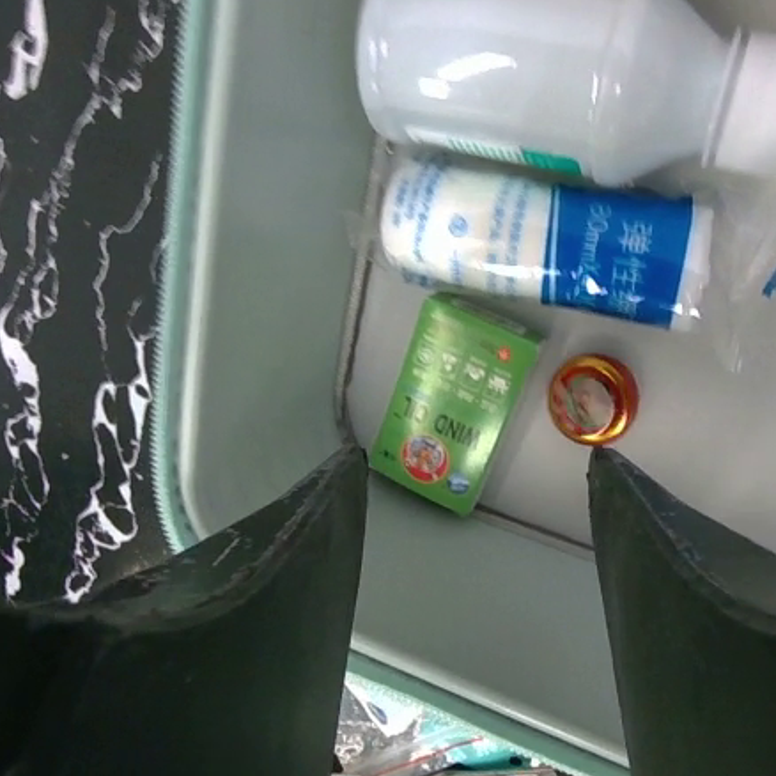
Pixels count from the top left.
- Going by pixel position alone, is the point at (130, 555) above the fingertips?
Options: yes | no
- no
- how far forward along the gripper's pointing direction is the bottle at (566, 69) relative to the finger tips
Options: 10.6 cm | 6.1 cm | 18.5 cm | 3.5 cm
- 6.1 cm
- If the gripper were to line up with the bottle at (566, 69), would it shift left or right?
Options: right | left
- right
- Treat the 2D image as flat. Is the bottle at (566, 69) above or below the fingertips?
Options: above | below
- above
